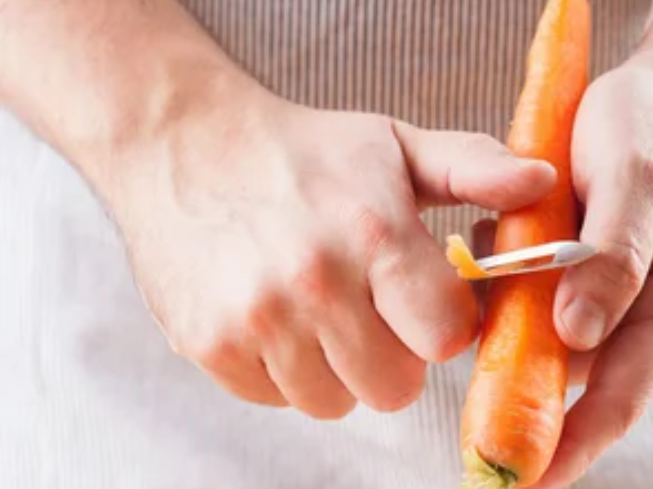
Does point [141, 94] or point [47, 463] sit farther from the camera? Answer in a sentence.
The more distant is point [47, 463].
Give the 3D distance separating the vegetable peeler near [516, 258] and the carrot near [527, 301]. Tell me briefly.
Close to 3.4cm.
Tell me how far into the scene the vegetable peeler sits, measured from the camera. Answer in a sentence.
It's roughly 96.0cm from the lens.
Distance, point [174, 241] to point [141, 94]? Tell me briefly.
Around 6.4cm.
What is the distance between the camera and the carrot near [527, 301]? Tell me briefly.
Close to 99.1cm.
